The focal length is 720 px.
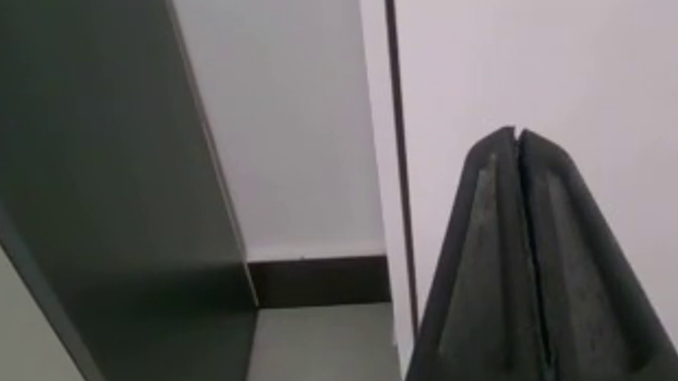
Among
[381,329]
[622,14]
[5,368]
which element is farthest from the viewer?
[381,329]

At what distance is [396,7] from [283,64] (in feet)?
1.200

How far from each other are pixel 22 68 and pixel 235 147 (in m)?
0.319

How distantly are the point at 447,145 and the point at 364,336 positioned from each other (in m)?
0.504

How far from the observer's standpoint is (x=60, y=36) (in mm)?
464

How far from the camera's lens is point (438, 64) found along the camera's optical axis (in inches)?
12.99

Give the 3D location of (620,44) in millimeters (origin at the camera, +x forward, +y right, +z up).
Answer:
(314, 131, 68)

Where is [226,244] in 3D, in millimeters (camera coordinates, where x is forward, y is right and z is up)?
(766, -113, -55)

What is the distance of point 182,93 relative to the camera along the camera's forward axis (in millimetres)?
661

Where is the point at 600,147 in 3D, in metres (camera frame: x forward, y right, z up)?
(0.354, 0.136, 0.022)

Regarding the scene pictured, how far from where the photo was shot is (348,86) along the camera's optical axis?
2.222 feet

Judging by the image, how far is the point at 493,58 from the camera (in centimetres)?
32.5

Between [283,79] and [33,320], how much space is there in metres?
0.313

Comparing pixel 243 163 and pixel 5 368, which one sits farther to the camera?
pixel 243 163

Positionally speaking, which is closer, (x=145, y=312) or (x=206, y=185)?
(x=145, y=312)

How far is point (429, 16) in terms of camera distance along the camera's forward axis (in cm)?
31.3

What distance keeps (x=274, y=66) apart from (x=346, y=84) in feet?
0.222

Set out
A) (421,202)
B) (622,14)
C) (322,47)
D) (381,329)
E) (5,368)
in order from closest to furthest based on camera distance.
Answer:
(622,14) → (421,202) → (5,368) → (322,47) → (381,329)

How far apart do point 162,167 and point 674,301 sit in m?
0.412

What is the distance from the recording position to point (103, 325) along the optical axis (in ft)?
1.661

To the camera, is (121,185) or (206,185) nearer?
(121,185)

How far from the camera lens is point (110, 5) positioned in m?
0.527

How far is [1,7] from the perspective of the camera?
0.408 meters
